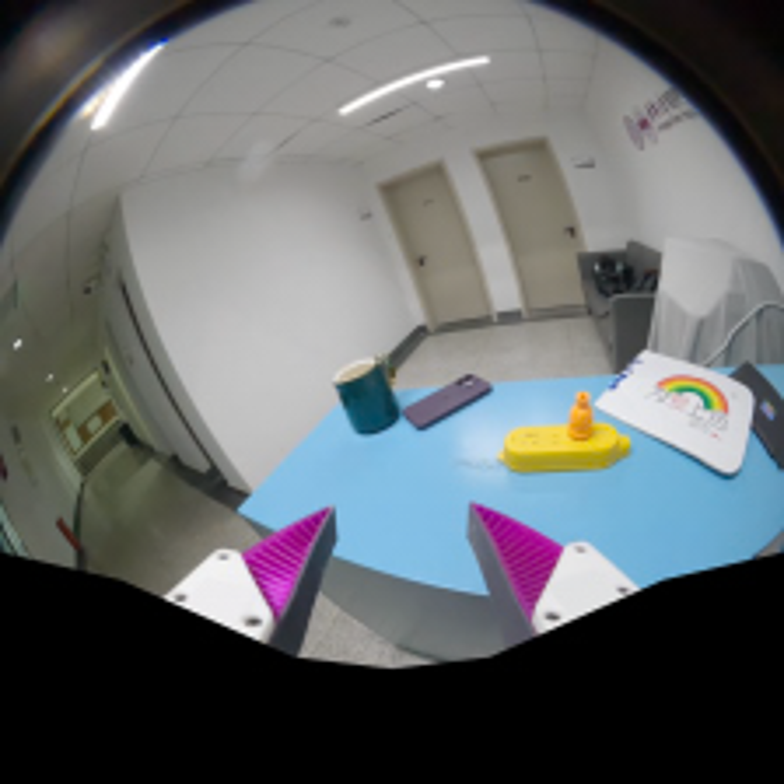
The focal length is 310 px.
<question>the yellow toy boat vs the dark teal cup, which is further away</question>
<answer>dark teal cup</answer>
<question>How wide is the dark teal cup, so I know how far to open the claw in inches? Digits only.</question>
<answer>3.7</answer>
<question>How long is the dark teal cup, measured along its longest visible side in inches? Digits only.</question>
<answer>5.3</answer>
<question>Estimate the distance that separates the light blue table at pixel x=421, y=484 and the dark teal cup at pixel x=365, y=397. (Unit: inches) Digits only.</question>
<answer>7.5</answer>
<question>Depth of the light blue table from the viewer in inches? Digits only.</question>
<answer>15.9</answer>
